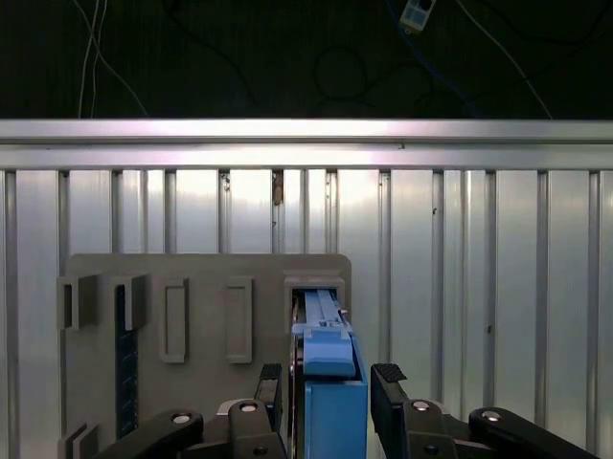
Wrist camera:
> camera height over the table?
The camera is 28.2 cm above the table.
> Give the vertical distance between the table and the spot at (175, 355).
The spot at (175, 355) is 1.8 cm above the table.
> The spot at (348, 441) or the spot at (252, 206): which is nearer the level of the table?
The one that's lower is the spot at (252, 206).
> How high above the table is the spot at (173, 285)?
The spot at (173, 285) is 1.8 cm above the table.
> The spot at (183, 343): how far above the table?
Measured up from the table, the spot at (183, 343) is at 1.6 cm.
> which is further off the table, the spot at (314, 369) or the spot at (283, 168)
Of the spot at (314, 369) and the spot at (283, 168), the spot at (314, 369) is higher.
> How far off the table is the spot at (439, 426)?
Relative to the table, the height of the spot at (439, 426) is 17.9 cm.
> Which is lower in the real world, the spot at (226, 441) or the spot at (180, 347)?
The one that's lower is the spot at (180, 347).
